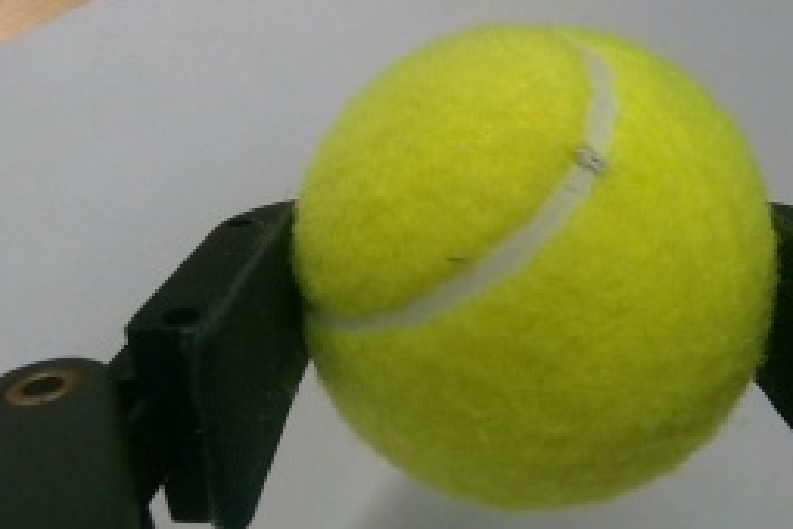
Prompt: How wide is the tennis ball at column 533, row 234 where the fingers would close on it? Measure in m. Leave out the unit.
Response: 0.065

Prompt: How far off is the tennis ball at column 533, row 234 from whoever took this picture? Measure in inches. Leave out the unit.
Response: 3.1

